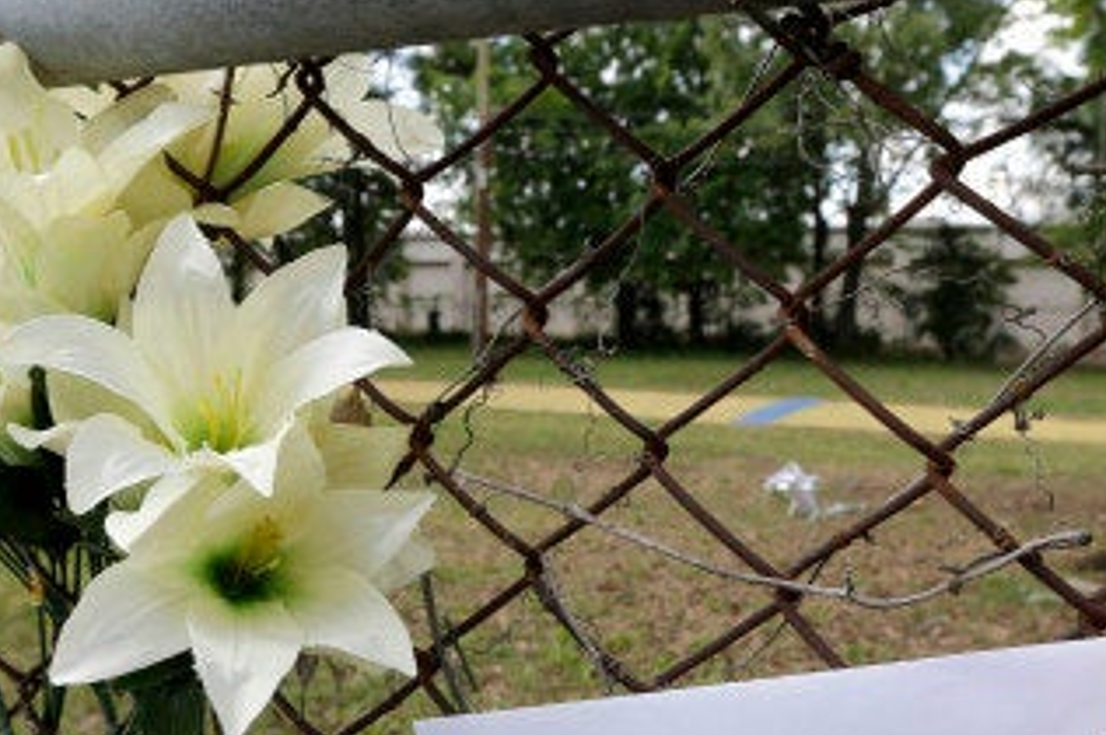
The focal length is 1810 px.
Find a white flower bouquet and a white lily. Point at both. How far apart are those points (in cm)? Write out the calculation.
White flower bouquet: pixel (5, 383), depth ≈ 48.4 cm
White lily: pixel (204, 369), depth ≈ 47.5 cm
Difference across the image ≈ 5.5 cm
Depth difference = 48.4 - 47.5 = 0.9 cm
Straight-line distance = √(difference across the image² + depth difference²) = √(5.5² + 0.9²) = 5.6 cm
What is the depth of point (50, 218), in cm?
49.4
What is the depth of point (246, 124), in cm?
54.4
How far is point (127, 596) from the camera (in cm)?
45.1
